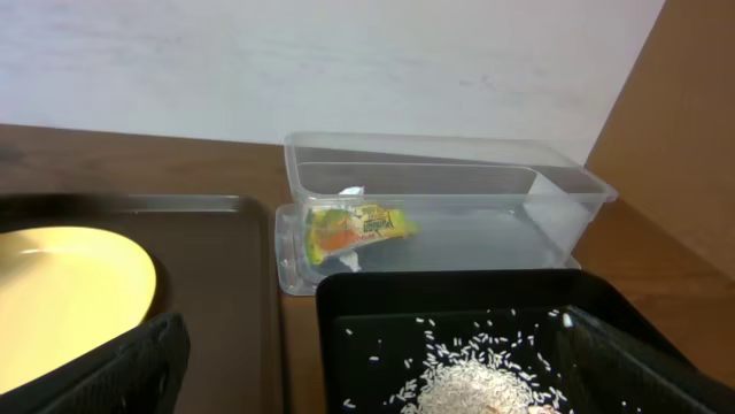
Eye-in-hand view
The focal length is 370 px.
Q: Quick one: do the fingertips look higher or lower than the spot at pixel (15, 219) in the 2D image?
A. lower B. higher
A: A
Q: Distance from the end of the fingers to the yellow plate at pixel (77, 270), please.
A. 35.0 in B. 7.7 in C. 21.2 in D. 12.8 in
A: D
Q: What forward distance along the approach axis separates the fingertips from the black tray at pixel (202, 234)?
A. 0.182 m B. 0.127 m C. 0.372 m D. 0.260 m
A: D
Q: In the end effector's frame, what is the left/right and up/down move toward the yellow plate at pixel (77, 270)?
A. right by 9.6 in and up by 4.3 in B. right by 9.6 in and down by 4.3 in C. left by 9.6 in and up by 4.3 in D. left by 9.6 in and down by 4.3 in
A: D
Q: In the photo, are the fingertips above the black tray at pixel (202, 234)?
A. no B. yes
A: A
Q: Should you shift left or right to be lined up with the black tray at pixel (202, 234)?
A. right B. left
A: B
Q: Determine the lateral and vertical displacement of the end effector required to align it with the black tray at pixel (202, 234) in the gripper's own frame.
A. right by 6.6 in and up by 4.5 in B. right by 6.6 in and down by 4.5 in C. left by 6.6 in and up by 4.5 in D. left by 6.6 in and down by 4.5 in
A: D
